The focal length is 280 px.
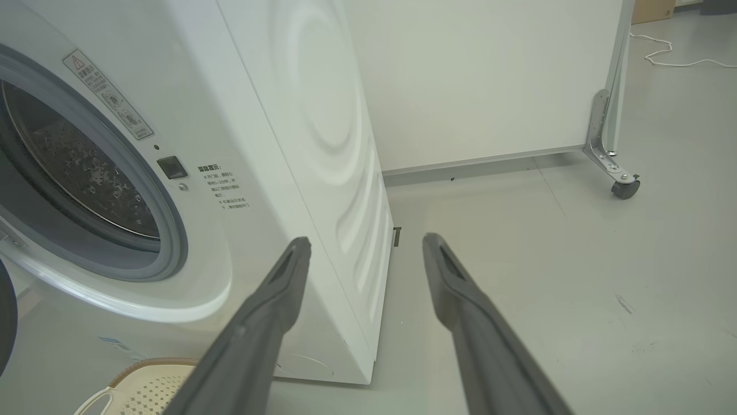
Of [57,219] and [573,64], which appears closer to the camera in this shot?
[57,219]

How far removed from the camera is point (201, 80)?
197 millimetres

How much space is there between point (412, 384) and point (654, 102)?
4.357 ft

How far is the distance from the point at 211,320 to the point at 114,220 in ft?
0.786

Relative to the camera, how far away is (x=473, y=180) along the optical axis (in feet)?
3.020

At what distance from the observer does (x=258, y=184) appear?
246 mm

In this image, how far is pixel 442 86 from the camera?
75.9cm

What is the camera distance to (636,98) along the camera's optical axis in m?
1.077

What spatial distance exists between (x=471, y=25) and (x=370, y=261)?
60.0 cm

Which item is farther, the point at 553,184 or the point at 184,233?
the point at 553,184

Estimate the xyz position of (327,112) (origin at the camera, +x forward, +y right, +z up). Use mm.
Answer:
(397, -54, 126)

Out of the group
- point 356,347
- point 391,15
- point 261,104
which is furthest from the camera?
point 391,15

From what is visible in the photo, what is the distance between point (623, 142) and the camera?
34.75 inches

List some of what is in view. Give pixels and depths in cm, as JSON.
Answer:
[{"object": "castor", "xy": [625, 189], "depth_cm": 68.5}]

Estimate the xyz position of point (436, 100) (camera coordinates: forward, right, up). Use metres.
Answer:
(0.783, 0.191, 0.283)

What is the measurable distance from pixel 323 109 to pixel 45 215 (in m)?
0.443

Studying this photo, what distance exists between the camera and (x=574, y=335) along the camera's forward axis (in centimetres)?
48.7

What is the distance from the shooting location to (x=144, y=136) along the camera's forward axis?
0.252 meters
